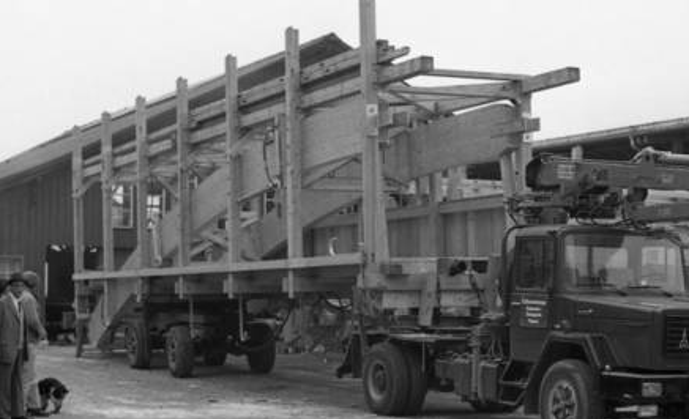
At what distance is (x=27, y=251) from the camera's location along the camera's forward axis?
3498 centimetres

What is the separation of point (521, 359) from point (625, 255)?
1.50 meters

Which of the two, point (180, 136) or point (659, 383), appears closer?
point (659, 383)

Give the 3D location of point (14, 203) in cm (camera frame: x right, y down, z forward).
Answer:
(-930, -16, 3486)

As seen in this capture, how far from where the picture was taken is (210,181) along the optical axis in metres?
19.7

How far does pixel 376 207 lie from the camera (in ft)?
48.3

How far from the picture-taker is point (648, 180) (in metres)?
12.0

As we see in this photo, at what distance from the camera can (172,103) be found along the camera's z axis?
2860 cm

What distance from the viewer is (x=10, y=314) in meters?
13.6

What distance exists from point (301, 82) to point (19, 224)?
20234 millimetres

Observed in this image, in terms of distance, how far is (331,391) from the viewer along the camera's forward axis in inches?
716

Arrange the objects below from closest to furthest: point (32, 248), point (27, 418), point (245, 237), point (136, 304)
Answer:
point (27, 418) → point (245, 237) → point (136, 304) → point (32, 248)

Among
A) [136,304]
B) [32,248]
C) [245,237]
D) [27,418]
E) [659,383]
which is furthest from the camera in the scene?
[32,248]

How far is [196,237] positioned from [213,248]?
3.59 ft

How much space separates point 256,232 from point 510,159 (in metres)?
5.59

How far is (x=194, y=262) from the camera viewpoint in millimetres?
21950

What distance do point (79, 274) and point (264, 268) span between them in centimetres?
856

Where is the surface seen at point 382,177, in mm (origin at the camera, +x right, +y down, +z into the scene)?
(460, -393, 14932)

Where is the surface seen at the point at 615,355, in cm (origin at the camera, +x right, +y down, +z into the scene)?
(249, 134, 1124)

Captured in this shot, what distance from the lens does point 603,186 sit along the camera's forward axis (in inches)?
473

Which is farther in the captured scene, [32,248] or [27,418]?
[32,248]

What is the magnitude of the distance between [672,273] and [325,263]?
5012mm

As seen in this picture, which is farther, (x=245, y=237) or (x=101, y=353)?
(x=101, y=353)
